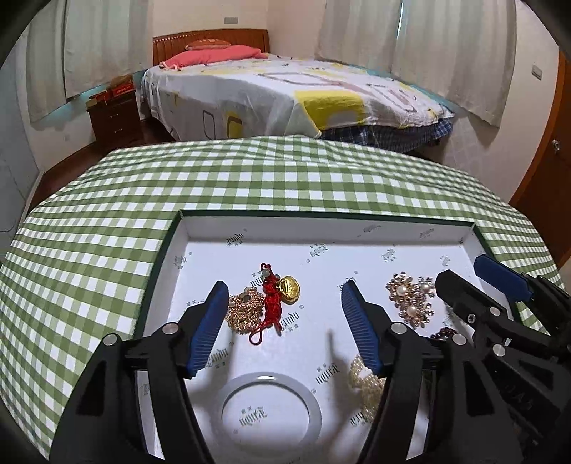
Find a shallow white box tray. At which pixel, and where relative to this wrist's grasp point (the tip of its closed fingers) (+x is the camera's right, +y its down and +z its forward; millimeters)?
(321, 221), offset (32, -42, 58)

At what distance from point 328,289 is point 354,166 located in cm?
19.0

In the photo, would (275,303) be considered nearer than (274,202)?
Yes

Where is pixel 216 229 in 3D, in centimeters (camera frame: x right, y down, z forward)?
(-6.1, -0.1, 19.0)

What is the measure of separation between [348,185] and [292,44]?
2425 millimetres

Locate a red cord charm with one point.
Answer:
[270,296]

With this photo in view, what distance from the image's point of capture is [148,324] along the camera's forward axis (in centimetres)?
11.6

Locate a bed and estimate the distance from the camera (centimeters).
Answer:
(286, 89), 39.6 centimeters

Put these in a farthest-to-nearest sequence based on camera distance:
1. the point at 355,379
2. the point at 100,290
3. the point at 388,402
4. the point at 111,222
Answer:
the point at 111,222 → the point at 100,290 → the point at 355,379 → the point at 388,402

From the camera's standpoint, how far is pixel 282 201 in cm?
24.6

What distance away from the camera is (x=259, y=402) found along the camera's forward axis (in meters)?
0.11

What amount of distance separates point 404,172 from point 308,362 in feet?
1.23

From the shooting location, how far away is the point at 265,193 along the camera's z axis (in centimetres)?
25.3

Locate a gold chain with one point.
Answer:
[243, 309]

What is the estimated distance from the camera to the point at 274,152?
0.33m

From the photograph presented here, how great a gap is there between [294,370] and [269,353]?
0.83 inches

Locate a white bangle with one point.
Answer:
[270,410]

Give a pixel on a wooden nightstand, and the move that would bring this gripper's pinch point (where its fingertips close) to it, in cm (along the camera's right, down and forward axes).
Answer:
(114, 114), offset (-140.2, -98.4, 107.3)

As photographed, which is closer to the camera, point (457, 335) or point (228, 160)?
point (457, 335)

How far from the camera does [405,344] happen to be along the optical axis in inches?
2.49

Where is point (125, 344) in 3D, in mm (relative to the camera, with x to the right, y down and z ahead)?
(-65, 46, 62)

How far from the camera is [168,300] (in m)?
0.15

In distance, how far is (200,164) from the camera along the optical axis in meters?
0.28
